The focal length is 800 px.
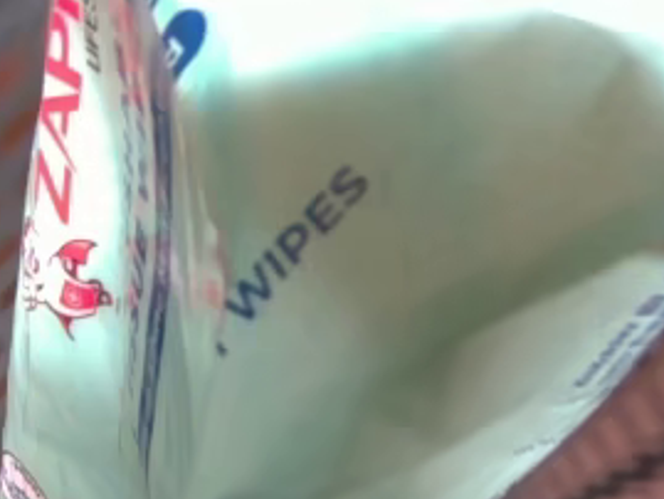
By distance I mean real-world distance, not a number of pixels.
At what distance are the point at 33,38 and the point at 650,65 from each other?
25.0 centimetres

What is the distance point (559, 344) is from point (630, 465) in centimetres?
24.1

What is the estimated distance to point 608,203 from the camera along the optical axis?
0.069m

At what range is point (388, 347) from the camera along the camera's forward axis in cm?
7.4

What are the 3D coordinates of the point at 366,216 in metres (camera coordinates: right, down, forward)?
(0.003, -0.003, 0.074)

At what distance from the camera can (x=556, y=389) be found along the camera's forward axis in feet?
0.248

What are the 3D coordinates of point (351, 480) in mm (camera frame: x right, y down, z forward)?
(2, 21, 73)

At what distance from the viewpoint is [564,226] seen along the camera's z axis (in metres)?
0.071

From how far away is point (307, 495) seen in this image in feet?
0.236

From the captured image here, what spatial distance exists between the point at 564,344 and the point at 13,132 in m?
0.258

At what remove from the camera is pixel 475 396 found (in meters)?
0.075

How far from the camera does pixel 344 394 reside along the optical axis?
73mm

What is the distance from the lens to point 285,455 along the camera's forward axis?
7.2 cm

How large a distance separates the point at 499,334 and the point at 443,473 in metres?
0.014

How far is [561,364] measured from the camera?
0.246ft

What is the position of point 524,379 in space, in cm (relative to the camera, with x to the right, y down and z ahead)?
(1.7, 1.2, 7.5)
